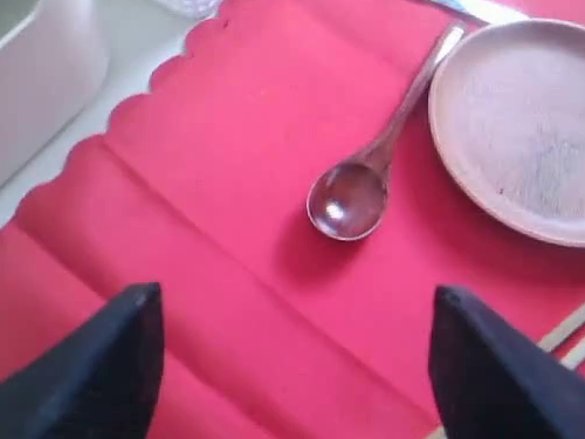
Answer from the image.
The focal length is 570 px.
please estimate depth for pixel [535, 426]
7.6 cm.
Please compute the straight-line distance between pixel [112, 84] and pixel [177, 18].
6.1 cm.
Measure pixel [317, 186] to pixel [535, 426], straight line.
24.4 cm.
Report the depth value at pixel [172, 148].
32.8 cm.
